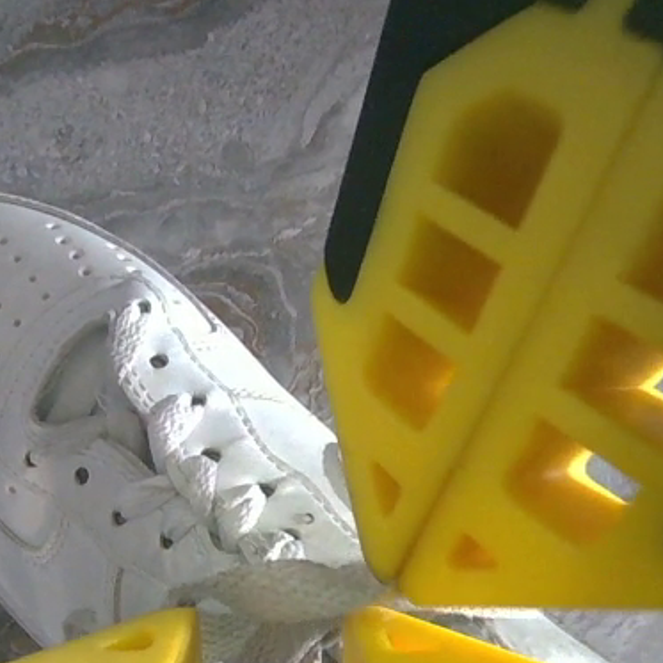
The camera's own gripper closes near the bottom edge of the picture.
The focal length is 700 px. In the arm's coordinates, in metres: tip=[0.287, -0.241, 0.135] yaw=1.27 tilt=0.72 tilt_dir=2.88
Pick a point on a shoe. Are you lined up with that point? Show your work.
Shoe: pixel (103, 450)
Going straight down, the gripper lands at: (274, 639)
Gap right in the image: about -0.037 m
Gap up in the image: about 0.036 m
Image right, in the arm's axes = (cos(yaw), sin(yaw)) = (cos(1.27), sin(1.27)) = (0.296, 0.955)
Image up, in the arm's axes = (-sin(yaw), cos(yaw)) = (-0.955, 0.296)
Move = gap right * image right + gap up * image up = -0.037 * (0.296, 0.955) + 0.036 * (-0.955, 0.296) = (-0.045, -0.025) m
Target = tip + move = (0.287, -0.241) + (-0.045, -0.025) = (0.242, -0.266) m
Length of the move = sqrt((-0.045)^2 + (-0.025)^2) = 0.051 m
Lined up (within 0.02 m)? 0.051 >= 0.02, so no
